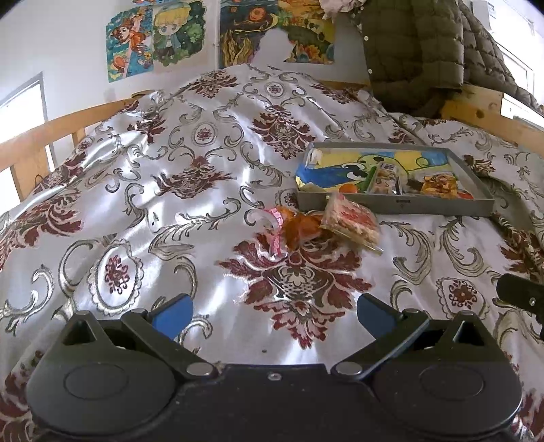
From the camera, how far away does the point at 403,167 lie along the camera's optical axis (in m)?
0.499

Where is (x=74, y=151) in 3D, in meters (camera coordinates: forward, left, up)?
(0.483, 0.523, 0.216)

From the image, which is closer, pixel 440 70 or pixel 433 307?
pixel 433 307

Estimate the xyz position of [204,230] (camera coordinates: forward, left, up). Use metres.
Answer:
(0.339, 0.097, 0.007)

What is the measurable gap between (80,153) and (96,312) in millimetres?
419

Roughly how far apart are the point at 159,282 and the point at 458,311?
31.6 cm

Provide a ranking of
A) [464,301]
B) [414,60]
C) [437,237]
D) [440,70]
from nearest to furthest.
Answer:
[464,301] < [437,237] < [440,70] < [414,60]

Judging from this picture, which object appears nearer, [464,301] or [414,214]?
[464,301]

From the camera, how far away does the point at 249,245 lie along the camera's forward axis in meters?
0.281

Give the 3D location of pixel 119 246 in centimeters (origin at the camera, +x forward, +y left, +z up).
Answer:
(22.2, 15.7, -1.2)

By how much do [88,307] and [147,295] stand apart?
0.069 metres

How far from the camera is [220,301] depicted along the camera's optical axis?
0.734ft

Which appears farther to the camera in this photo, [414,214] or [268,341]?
[414,214]

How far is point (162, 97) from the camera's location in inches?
28.43

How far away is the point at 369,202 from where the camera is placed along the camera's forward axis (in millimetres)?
367

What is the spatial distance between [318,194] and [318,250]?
0.116 m

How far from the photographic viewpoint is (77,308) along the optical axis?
15.3 centimetres

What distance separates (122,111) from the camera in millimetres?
663

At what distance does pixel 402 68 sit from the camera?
0.670m

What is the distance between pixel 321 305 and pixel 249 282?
73 mm

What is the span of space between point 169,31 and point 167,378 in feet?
4.276

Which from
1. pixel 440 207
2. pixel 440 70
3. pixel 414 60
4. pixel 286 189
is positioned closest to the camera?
pixel 440 207

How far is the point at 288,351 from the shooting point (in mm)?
187
